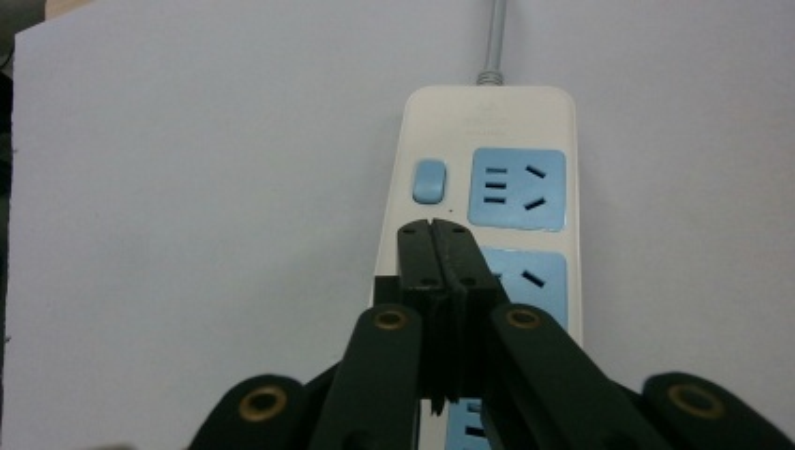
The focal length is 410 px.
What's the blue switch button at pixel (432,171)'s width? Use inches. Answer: That'd be about 0.5 in.
